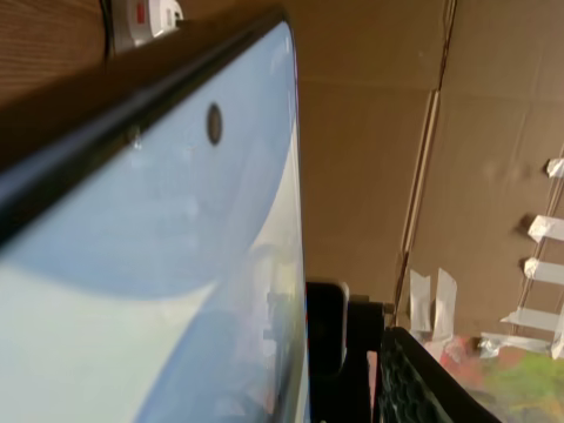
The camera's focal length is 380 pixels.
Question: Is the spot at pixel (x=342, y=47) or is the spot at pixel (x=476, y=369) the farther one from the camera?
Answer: spot at pixel (x=476, y=369)

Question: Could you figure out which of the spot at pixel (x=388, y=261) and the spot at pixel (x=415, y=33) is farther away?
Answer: spot at pixel (x=388, y=261)

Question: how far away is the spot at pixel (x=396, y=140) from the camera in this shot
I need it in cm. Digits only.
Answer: 84.5

